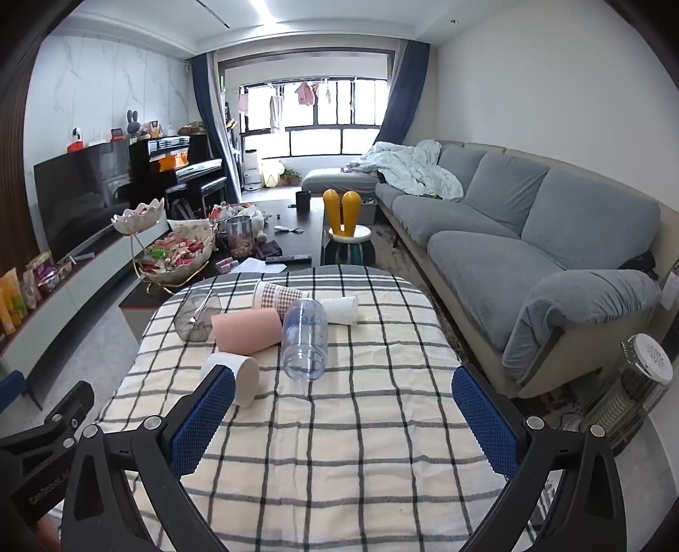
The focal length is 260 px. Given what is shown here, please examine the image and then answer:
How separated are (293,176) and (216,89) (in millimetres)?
2251

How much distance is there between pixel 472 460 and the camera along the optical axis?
241 mm

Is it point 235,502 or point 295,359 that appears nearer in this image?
point 235,502

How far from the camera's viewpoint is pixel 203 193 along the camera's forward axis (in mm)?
2329

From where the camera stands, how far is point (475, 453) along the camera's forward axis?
0.248 m

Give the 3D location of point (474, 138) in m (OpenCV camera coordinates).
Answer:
(1.318, -1.542, 2.048)

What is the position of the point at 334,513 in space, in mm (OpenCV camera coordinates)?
(-9, 231, 200)

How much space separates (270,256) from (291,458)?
0.738 m

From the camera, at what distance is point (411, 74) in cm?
241.6

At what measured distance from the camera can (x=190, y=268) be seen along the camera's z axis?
0.673 m

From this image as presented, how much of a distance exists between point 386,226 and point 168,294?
2029mm

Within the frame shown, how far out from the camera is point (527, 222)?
3.817 ft

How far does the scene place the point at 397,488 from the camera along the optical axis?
0.224m

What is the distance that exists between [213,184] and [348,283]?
2.730 meters

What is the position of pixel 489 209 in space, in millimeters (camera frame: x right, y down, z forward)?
(968, -553, 1480)

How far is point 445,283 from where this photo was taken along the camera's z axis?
1.053m

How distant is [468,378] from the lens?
94 mm

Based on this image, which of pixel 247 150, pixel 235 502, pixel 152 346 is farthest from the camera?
pixel 247 150

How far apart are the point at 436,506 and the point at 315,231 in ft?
3.570

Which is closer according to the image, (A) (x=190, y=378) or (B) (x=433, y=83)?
(A) (x=190, y=378)

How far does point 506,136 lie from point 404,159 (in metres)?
1.050

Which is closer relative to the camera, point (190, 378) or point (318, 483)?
point (318, 483)

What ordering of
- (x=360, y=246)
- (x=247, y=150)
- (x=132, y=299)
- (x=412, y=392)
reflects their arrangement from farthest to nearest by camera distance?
1. (x=247, y=150)
2. (x=360, y=246)
3. (x=132, y=299)
4. (x=412, y=392)
